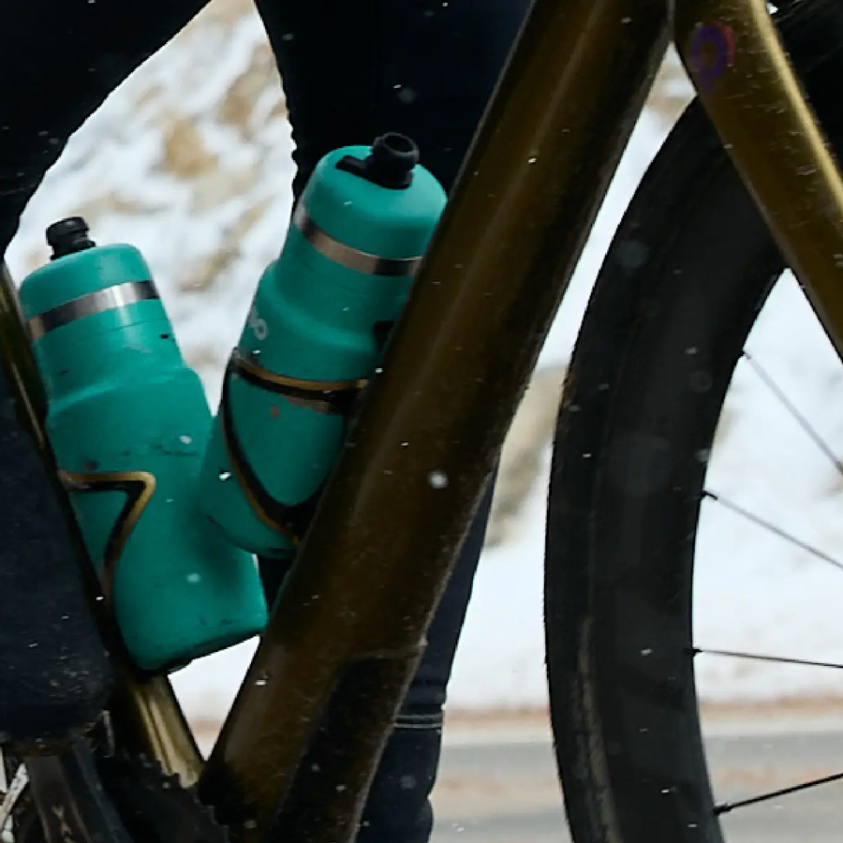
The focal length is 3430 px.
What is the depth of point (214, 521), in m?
1.705
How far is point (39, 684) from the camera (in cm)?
169.4
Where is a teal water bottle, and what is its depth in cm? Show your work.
Position in the image: (135, 452)
Endpoints: (66, 220), (195, 658)
Span in the image = √((195 − 66)² + (658 − 220)²) = 457 px
Actual span ≈ 23.1 cm
Depth = focal length × actual span ÷ span in the image = 3430 × 23.1 ÷ 457 = 173.4 cm
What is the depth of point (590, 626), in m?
1.614
